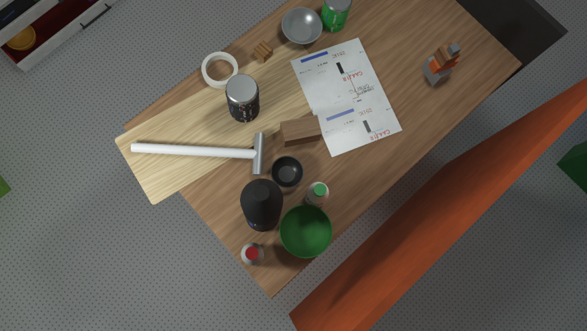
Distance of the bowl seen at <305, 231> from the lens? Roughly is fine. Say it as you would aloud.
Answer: one hundred eleven centimetres
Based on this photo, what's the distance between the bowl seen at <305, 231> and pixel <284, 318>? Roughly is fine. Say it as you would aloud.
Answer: eighty-nine centimetres
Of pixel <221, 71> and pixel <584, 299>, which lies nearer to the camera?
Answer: pixel <221, 71>
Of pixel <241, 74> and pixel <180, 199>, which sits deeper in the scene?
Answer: pixel <180, 199>
